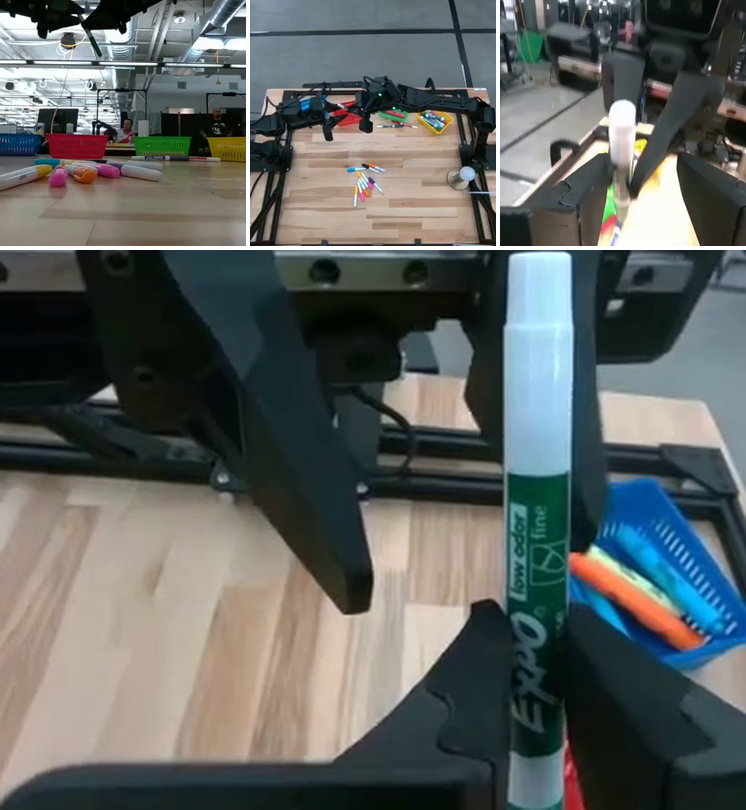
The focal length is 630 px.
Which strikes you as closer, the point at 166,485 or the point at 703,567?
the point at 703,567

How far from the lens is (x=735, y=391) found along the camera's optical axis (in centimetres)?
212.7

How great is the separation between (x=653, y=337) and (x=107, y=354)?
13.9 centimetres

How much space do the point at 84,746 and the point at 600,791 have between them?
15.21 inches

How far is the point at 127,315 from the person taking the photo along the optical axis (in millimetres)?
117

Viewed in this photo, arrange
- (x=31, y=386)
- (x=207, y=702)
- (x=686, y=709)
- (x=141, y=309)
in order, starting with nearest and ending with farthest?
1. (x=686, y=709)
2. (x=141, y=309)
3. (x=31, y=386)
4. (x=207, y=702)

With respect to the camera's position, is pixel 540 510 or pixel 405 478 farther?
pixel 405 478

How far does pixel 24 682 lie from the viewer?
0.42 meters

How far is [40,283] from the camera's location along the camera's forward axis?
12.7 centimetres

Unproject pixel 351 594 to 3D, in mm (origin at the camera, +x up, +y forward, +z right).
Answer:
(-9, 90, -3)

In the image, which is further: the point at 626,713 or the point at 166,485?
the point at 166,485

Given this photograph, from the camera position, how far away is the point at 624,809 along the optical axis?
0.07 meters

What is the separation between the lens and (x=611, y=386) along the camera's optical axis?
211.2cm

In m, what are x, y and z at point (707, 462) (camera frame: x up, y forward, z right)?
(0.063, 0.543, 0.309)

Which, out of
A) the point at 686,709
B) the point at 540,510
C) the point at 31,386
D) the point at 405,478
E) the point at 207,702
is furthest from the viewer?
the point at 405,478

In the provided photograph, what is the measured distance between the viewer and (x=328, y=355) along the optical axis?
0.16 metres

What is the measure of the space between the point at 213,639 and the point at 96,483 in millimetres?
182

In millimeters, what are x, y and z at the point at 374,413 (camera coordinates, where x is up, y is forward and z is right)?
(101, 552, 4)

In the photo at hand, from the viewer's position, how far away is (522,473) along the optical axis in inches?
3.35

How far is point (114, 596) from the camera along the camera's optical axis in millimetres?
467

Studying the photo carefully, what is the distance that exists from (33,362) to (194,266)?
0.200 ft

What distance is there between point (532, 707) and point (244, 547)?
0.42 meters

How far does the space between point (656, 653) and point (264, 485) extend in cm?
39.9
